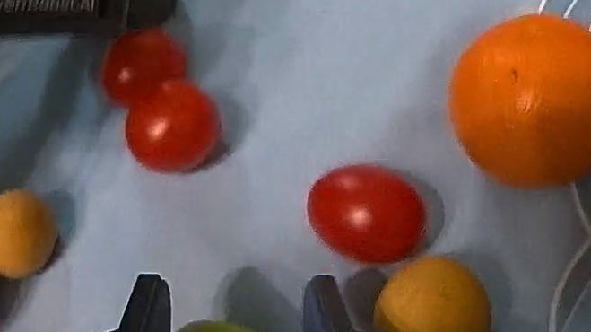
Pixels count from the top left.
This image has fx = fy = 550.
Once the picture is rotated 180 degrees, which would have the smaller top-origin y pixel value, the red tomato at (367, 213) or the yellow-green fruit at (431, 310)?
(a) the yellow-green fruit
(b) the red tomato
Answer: a
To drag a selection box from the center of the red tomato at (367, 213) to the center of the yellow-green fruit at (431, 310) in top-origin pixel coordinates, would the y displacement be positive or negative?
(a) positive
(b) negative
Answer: a
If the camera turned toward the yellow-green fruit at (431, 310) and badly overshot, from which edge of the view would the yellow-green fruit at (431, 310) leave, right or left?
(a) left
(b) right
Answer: a
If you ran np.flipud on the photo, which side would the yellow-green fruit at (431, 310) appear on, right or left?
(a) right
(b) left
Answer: a
